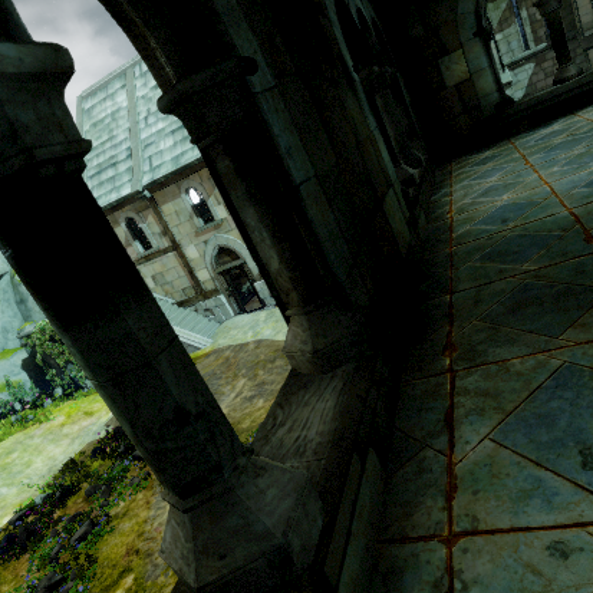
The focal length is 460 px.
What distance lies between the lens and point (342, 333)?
5.94 ft

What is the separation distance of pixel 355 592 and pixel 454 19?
7.27 metres

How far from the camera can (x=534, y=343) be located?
6.64 feet

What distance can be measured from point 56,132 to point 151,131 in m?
23.5

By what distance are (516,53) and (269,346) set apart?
1626 cm

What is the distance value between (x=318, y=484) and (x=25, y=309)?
98.4 feet

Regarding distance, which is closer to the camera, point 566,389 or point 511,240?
point 566,389

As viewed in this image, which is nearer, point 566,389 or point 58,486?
point 566,389

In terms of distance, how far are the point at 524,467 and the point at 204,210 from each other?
32646 mm

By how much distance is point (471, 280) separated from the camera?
2.90 m

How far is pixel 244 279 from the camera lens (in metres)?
24.9

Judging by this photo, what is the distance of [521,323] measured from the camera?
7.26 feet

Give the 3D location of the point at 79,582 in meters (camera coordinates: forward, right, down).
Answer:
(10.57, -4.77, 6.32)

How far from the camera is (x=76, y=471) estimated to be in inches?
605

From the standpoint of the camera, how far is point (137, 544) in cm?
1081

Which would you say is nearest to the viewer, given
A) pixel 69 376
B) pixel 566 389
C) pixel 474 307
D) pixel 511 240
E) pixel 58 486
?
pixel 566 389

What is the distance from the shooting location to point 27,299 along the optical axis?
87.6 feet

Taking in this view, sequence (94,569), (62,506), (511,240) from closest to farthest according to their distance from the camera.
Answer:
(511,240) < (94,569) < (62,506)

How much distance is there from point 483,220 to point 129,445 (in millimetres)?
14180

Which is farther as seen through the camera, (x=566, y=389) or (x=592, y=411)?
(x=566, y=389)

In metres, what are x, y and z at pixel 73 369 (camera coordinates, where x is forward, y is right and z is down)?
(25.18, -11.76, 3.86)

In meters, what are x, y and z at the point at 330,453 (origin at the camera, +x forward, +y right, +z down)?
(1.39, 0.11, 0.47)

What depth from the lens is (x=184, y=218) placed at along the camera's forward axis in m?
22.0
